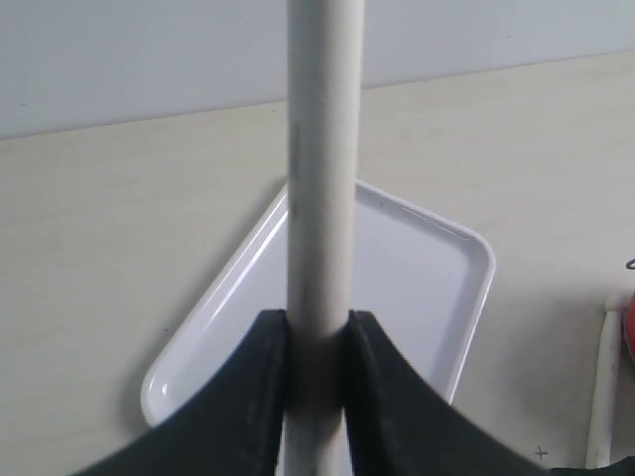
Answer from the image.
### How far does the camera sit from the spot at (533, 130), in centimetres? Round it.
That's 53 cm.

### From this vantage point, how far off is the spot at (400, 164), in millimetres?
Depth: 488 mm.

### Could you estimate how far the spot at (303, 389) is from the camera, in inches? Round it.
About 4 in.

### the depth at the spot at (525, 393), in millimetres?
Approximately 364 mm.

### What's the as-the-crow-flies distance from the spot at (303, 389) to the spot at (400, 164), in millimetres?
About 409 mm.

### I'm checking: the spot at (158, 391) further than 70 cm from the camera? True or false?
false

